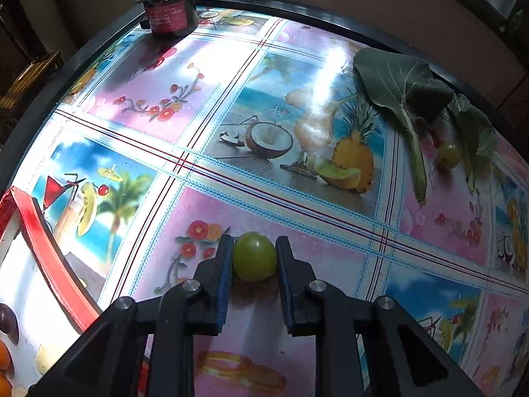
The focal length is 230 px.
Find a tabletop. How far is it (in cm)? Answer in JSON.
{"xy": [190, 110], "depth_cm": 16.1}
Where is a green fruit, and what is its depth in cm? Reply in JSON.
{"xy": [254, 256], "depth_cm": 10.4}
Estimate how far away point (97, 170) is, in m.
0.14
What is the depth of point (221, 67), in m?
0.18
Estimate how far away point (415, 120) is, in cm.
15.4
